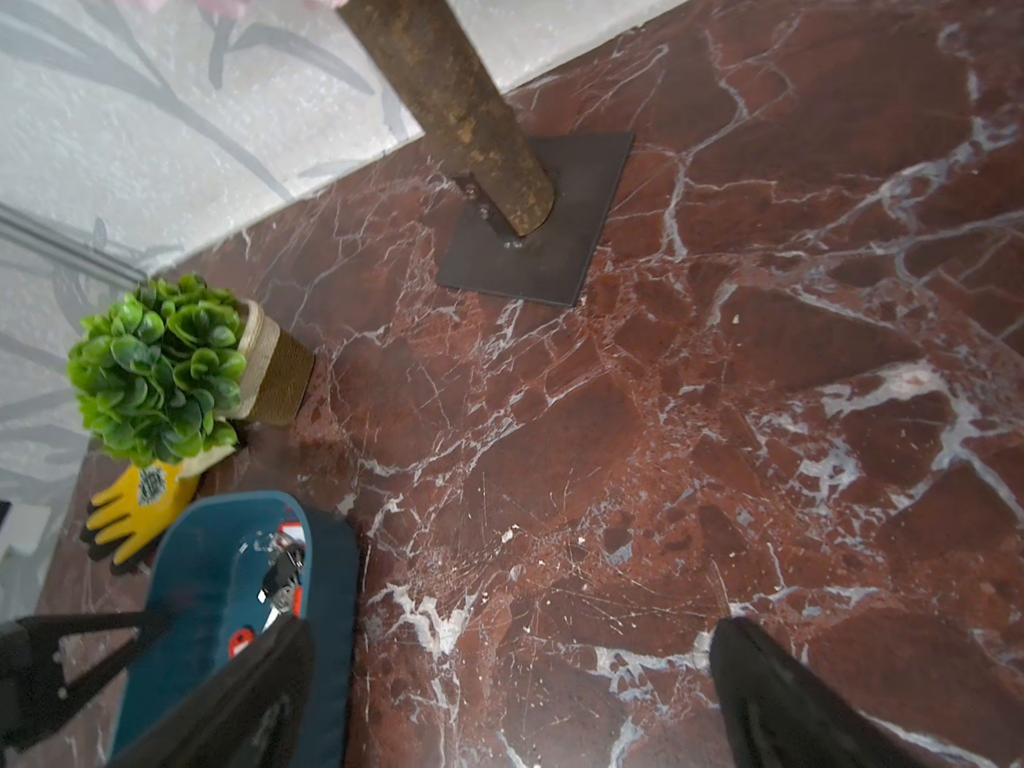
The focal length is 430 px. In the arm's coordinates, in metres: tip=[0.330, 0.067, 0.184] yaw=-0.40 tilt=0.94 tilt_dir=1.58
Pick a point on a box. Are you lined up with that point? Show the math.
Box: at (201, 573)
Going straight down, the gripper lands at: (662, 594)
Error right in the image: about -0.370 m
Error up in the image: about 0.005 m
Image right, in the arm's axes = (cos(yaw), sin(yaw)) = (cos(-0.40), sin(-0.40)) = (0.921, -0.389)
Image up, in the arm's axes = (-sin(yaw), cos(yaw)) = (0.389, 0.921)
Move = error right * image right + error up * image up = -0.370 * (0.921, -0.389) + 0.005 * (0.389, 0.921) = (-0.339, 0.149) m
New position = tip + move = (0.330, 0.067) + (-0.339, 0.149) = (-0.009, 0.216) m
Distance to move = sqrt((-0.339)^2 + 0.149^2) = 0.370 m
Lined up (within 0.02 m)? 0.370 >= 0.02, so no
